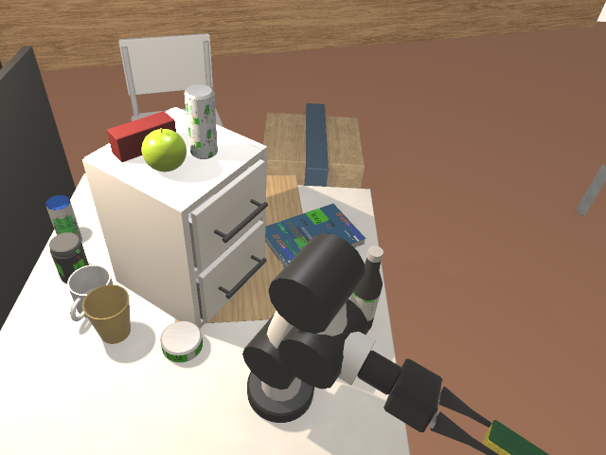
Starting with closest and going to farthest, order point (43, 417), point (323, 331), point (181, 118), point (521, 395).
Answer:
1. point (323, 331)
2. point (43, 417)
3. point (181, 118)
4. point (521, 395)

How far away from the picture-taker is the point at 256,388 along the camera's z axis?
97.2 centimetres

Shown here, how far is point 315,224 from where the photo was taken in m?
1.346

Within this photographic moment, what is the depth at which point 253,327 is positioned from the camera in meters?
1.116

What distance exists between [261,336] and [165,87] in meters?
1.998

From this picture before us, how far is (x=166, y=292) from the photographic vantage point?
3.510 ft

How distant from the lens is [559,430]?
1.973 m

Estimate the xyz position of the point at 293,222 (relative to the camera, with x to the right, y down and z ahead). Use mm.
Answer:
(-27, -14, 1346)

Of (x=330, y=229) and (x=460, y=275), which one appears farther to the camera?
(x=460, y=275)

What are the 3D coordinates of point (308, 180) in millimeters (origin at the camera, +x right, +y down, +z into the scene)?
(26, -236, 2538)

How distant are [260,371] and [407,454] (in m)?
0.321

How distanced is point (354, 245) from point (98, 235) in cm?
66.1

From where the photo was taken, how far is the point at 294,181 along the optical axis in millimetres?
1508

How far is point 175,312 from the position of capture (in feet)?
3.608

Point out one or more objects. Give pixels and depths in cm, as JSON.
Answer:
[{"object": "block", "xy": [135, 134], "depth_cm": 93.4}, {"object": "book", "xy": [306, 227], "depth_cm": 133.3}, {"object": "can", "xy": [181, 341], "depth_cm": 103.7}]

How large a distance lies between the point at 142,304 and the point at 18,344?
0.256 m

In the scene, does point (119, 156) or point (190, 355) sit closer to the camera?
point (119, 156)

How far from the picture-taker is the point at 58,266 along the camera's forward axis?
1.129m
